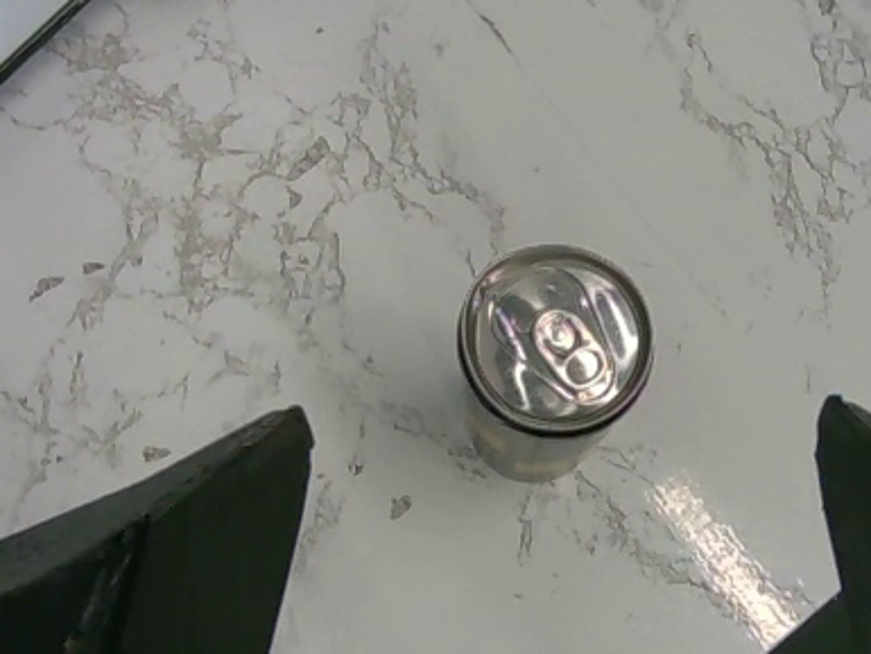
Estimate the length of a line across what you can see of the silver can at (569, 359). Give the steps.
True size ≈ 5.4 cm
Opposite edges: (464, 374), (652, 348)
Size in pixels = √((652 − 464)² + (374 − 348)²) = 190 px
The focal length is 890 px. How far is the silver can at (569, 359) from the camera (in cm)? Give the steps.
Depth = focal length × true size / size in pixels = 890 × 5.4 / 190 = 25.3 cm
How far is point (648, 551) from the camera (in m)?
0.38
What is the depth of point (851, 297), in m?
0.42
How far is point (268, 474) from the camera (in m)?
0.13
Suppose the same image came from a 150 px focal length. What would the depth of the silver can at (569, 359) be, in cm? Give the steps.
Depth = focal length × true size / size in pixels = 150 × 5.4 / 190 = 4.3 cm
